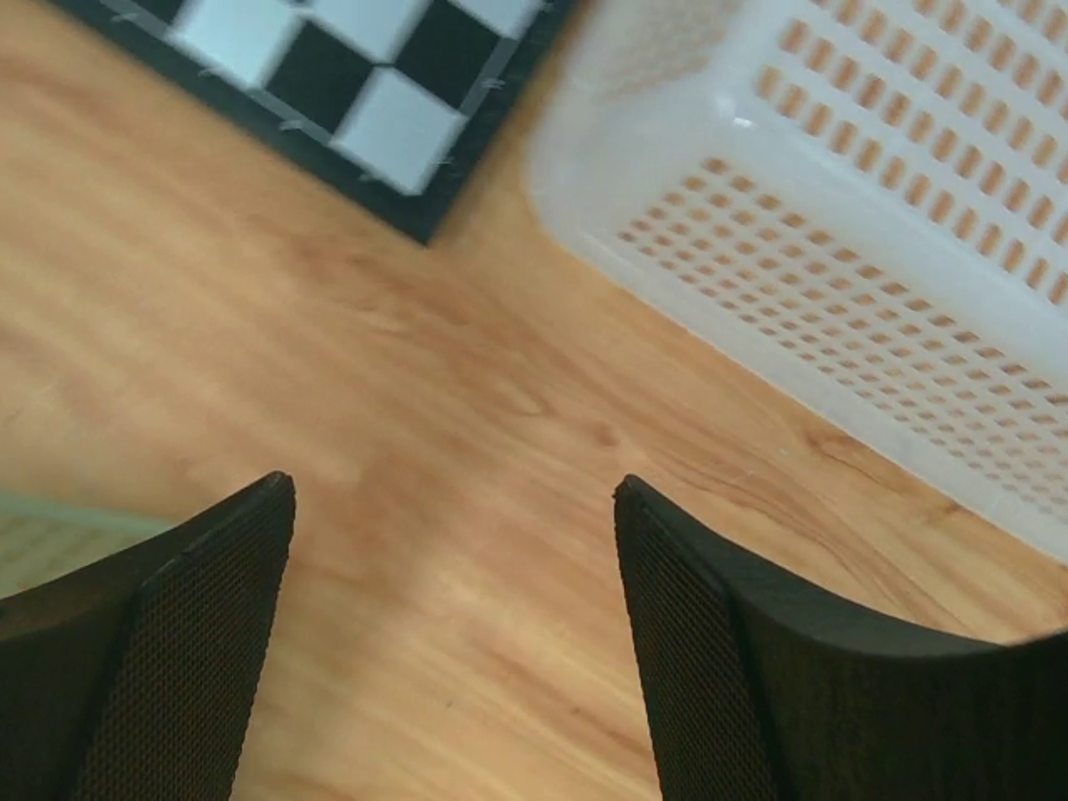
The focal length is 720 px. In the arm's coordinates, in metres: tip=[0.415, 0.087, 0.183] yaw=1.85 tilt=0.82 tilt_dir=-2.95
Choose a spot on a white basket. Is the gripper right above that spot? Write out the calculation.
White basket: pixel (878, 179)
Spot straight below the gripper: (429, 423)
Error right in the picture ≈ 0.129 m
Error up in the picture ≈ 0.081 m
Picture right, in the arm's axes = (cos(yaw), sin(yaw)) = (cos(1.85), sin(1.85)) = (-0.276, 0.961)
Picture up, in the arm's axes = (-sin(yaw), cos(yaw)) = (-0.961, -0.276)
Move = error right * picture right + error up * picture up = 0.129 * (-0.276, 0.961) + 0.081 * (-0.961, -0.276) = (-0.113, 0.102) m
Target = tip + move = (0.415, 0.087) + (-0.113, 0.102) = (0.302, 0.189) m
Length of the move = sqrt((-0.113)^2 + 0.102^2) = 0.152 m
Lined up (within 0.02 m)? 0.152 >= 0.02, so no
